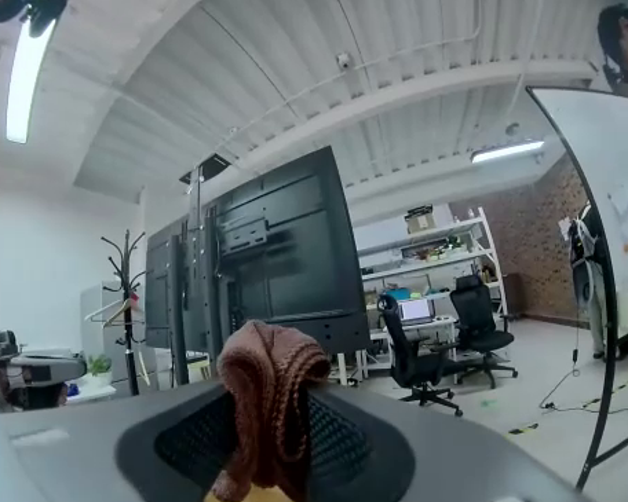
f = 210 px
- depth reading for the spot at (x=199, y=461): 0.05 m.
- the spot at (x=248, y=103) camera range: 1.66 m.
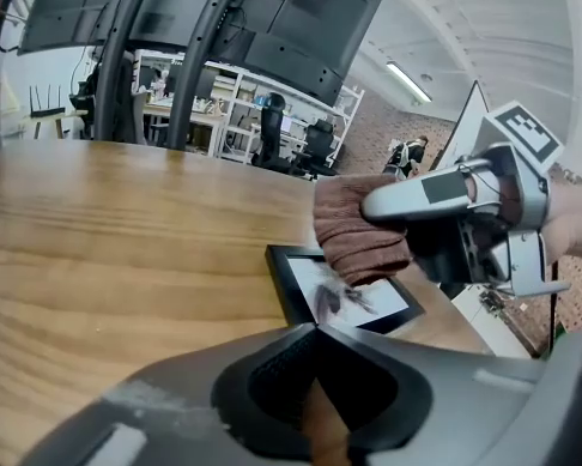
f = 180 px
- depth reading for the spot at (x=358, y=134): 4.19 m.
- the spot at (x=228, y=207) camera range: 0.24 m.
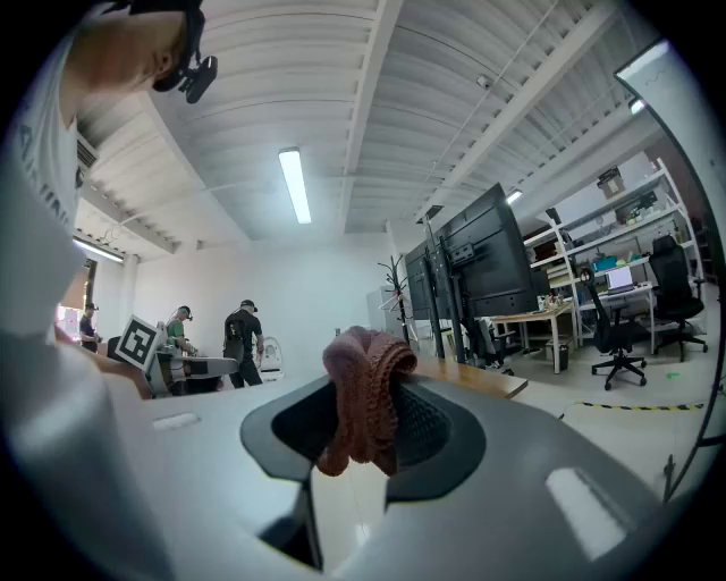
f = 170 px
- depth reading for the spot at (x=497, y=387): 0.51 m.
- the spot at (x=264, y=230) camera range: 2.77 m.
